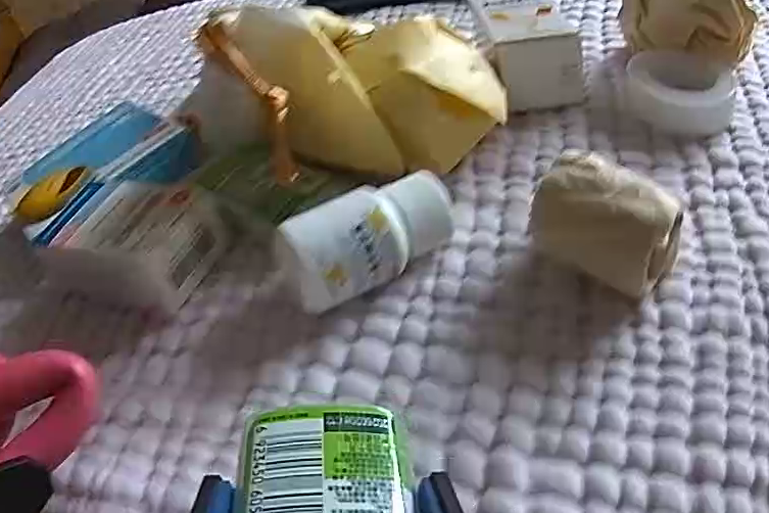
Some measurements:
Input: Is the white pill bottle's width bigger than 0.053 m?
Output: nope
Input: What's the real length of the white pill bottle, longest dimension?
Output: 0.058 m
